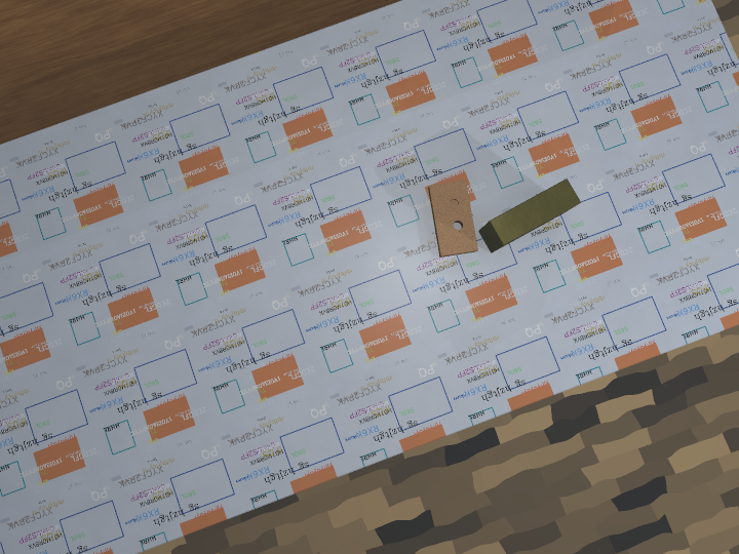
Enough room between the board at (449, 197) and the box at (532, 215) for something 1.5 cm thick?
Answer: No
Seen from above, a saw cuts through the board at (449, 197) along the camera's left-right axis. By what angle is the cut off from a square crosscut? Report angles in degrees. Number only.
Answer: 4
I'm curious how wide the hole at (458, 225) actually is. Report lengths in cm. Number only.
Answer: 1.5
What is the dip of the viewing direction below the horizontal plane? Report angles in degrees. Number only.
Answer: 85
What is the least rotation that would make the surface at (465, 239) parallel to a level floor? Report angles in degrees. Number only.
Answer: 0
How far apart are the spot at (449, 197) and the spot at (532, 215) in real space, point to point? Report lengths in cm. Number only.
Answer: 14.0
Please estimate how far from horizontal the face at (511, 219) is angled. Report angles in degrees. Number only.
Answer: 0
